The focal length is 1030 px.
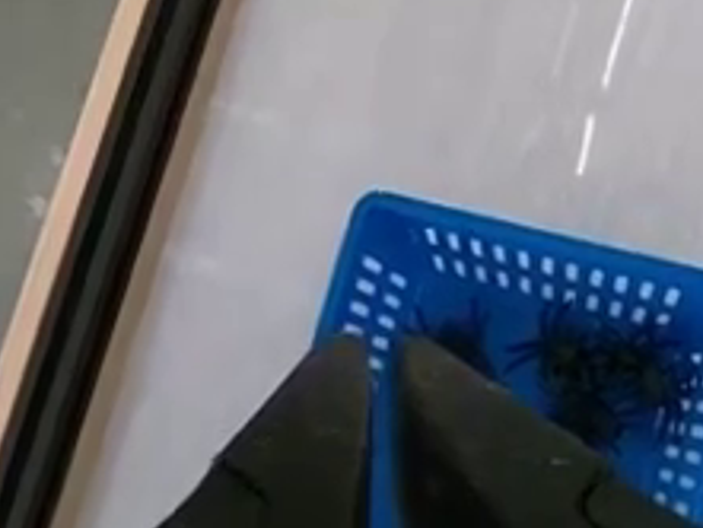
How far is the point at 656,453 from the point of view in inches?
12.63

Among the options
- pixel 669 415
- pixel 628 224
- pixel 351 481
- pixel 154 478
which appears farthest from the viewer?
pixel 154 478

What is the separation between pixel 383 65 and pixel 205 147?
73 millimetres

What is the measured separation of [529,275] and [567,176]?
49mm

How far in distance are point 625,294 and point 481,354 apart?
2.22 inches

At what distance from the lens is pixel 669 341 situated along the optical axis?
1.062ft

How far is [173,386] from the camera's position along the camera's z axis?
0.37 metres

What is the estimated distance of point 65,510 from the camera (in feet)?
1.22

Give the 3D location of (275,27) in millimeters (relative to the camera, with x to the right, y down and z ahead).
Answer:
(-29, -89, 382)

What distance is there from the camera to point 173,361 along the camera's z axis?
0.37m

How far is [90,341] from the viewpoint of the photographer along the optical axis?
0.37 metres

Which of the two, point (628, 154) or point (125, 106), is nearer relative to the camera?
point (628, 154)

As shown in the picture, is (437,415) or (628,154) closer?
(437,415)

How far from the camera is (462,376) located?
0.10 meters

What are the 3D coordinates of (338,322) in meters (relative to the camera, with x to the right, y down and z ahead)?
(-0.004, 0.017, 0.308)

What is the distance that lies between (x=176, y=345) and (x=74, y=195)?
2.70 inches

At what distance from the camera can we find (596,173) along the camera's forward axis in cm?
34.8

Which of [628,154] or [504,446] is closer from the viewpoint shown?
[504,446]

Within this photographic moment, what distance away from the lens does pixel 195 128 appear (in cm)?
38.3

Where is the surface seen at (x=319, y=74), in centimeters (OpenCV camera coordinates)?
(-1.2, -7.0, 37.5)

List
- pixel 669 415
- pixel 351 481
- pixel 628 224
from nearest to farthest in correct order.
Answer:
pixel 351 481 < pixel 669 415 < pixel 628 224

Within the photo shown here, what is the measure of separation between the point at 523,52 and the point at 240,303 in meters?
0.13

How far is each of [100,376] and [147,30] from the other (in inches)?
5.13
